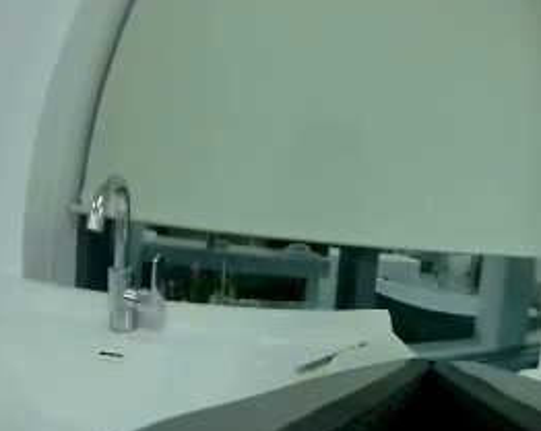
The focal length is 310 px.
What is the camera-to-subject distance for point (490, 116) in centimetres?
79.9

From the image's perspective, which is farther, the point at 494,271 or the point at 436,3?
the point at 494,271

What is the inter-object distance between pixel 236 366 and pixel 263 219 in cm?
38.2

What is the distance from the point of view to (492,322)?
46.60 inches

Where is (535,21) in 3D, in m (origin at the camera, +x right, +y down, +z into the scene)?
(0.950, -0.814, 0.787)

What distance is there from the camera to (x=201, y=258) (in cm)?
139.9

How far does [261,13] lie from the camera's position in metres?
0.795

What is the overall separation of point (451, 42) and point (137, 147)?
3.100 ft

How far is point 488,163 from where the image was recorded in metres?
0.802

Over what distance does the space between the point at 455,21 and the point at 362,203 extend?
0.696 metres

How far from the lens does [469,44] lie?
2.598ft

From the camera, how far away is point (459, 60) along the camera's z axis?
0.794 m

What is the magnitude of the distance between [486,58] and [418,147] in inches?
17.32

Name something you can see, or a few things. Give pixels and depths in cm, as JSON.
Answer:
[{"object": "pale roller blind", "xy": [337, 54], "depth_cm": 79.6}]

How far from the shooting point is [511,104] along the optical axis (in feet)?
2.616

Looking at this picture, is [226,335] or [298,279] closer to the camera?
[226,335]

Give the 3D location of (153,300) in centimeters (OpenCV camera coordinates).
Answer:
(-20.5, 14.0, 56.9)

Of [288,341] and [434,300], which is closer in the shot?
[288,341]
